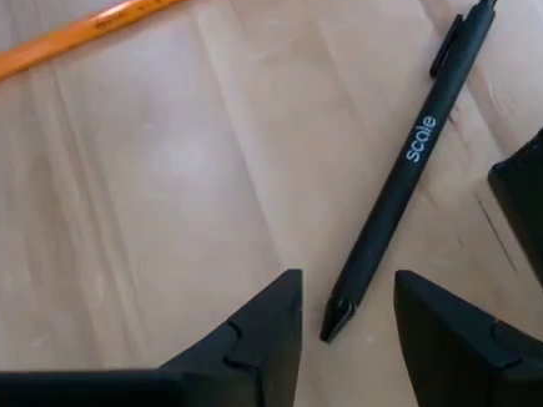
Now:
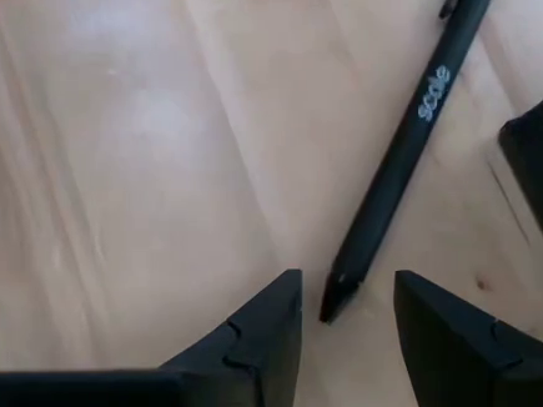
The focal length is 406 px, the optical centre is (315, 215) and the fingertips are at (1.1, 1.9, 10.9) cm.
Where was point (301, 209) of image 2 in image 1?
[307, 240]
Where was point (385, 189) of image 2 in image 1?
[380, 220]
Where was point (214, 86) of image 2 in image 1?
[235, 136]
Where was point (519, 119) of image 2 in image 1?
[505, 162]
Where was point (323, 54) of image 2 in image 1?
[329, 109]
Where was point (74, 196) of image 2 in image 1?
[116, 231]
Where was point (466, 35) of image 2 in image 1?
[452, 89]
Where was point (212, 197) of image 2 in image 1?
[231, 230]
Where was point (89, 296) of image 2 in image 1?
[127, 320]
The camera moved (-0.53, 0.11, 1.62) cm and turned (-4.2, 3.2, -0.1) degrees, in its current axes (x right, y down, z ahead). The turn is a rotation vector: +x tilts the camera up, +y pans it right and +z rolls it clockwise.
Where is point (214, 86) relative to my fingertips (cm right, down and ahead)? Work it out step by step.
Match in image 1: (235, 136)
Lens distortion: small
With the camera's turn undone = (235, 136) rotated by (4.2, -3.2, 0.1) degrees = (210, 103)
Disparity in y = 103 - 86 = 17 px
Pixels from centre = 103 - 215 = -112 px
Depth = (focal length * move down - pixels from centre * move ahead) / disparity = (406 * 0.11 - (-112) * 1.62) / 17 = (44.66 - (-181.44)) / 17 = 226.1 / 17 = 13.3 cm
Right of the camera = (x - centre x) * depth / focal length = (214 - 315) * 13.3 / 406 = -3.3 cm
Down from the camera = (y - centre y) * depth / focal length = (86 - 215) * 13.3 / 406 = -4.2 cm
Offset = (right, down, depth) - fingertips = (-3.3, -4.2, 13.3) - (1.1, 1.9, 10.9) = (-4.4, -6.1, 2.4) cm
Between the fingers? no
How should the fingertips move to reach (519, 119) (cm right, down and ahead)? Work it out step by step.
Match in image 1: (505, 162)
Lens distortion: small
With the camera's turn undone = (505, 162) rotated by (4.2, -3.2, 0.1) degrees = (480, 133)
Disparity in x = 480 - 519 = -39 px
Pixels from centre = 480 - 315 = 165 px
Depth = (focal length * move right - pixels from centre * move ahead) / disparity = (406 * (-0.53) - 165 * 1.62) / (-39) = (-215.18 - 267.3) / (-39) = -482.48 / (-39) = 12.4 cm
Right of the camera = (x - centre x) * depth / focal length = (519 - 315) * 12.4 / 406 = 6.2 cm
Down from the camera = (y - centre y) * depth / focal length = (119 - 215) * 12.4 / 406 = -2.9 cm
Offset = (right, down, depth) - fingertips = (6.2, -2.9, 12.4) - (1.1, 1.9, 10.9) = (5.1, -4.8, 1.5) cm
Between the fingers? no
